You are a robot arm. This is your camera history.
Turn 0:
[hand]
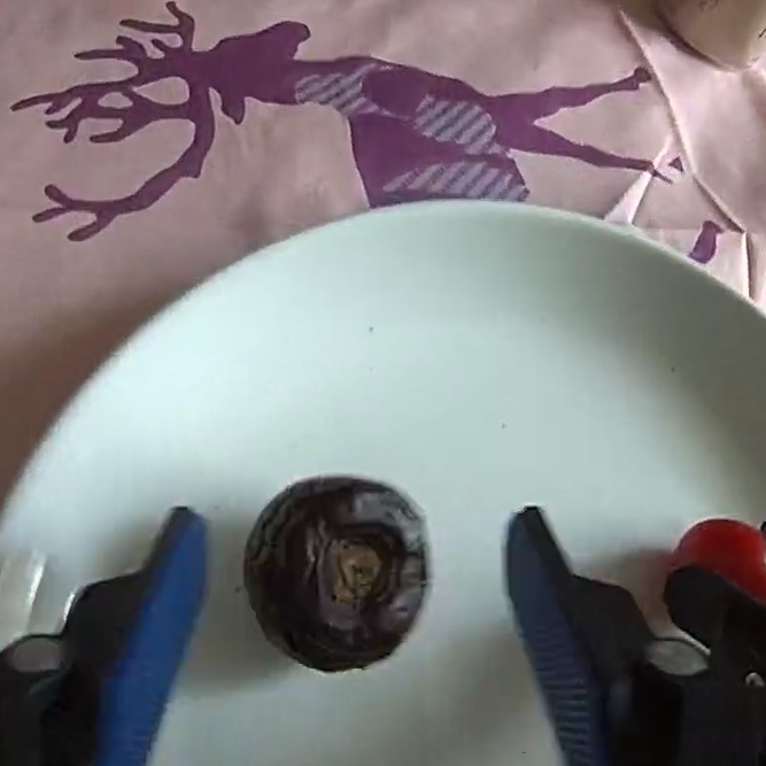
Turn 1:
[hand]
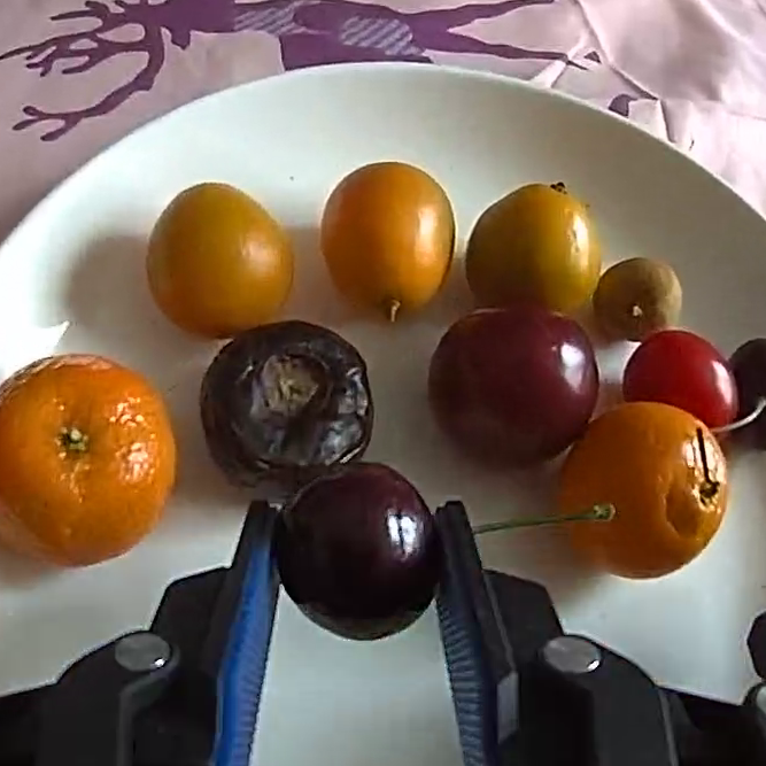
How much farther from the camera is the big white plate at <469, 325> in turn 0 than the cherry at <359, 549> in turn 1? 7.5 cm
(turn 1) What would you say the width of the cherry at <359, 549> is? 2.7 cm
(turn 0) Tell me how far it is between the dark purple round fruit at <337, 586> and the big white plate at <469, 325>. 7.9 cm
